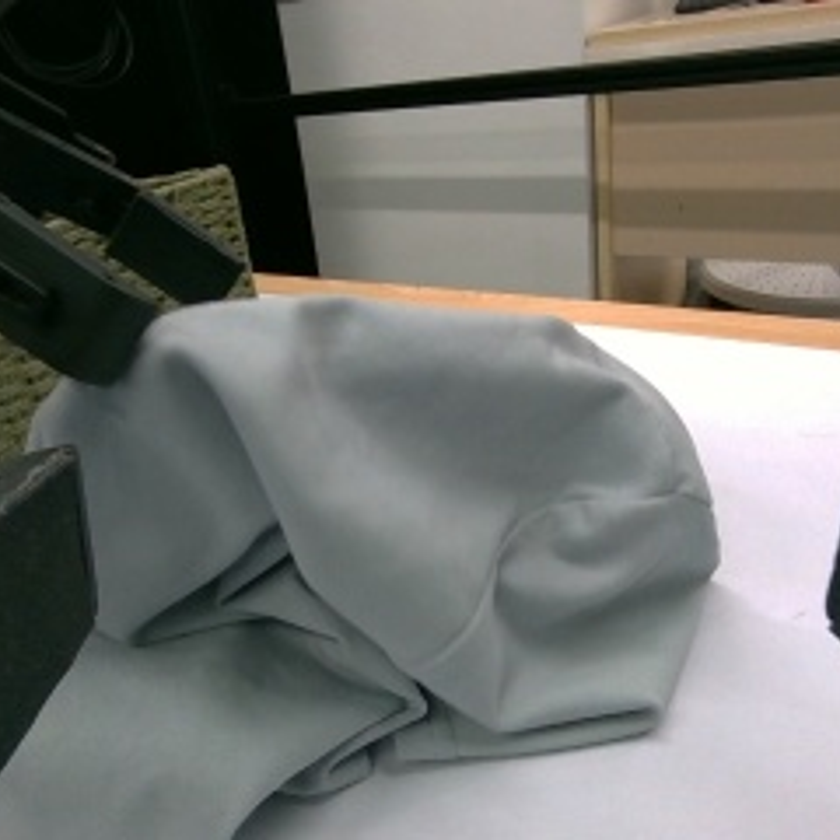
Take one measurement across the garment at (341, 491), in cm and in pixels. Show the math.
Real span ≈ 14.0 cm
Endpoints: (341, 302), (341, 785)
Apparent span = 785 - 302 = 483 px
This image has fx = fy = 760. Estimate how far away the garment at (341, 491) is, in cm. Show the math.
Depth = focal length * real span / apparent span = 760 * 14.0 / 483 = 22.0 cm
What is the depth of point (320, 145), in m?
1.803
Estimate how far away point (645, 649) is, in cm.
24.1
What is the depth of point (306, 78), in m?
1.721
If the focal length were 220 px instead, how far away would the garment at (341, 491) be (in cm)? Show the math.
Depth = focal length * real span / apparent span = 220 * 14.0 / 483 = 6.4 cm
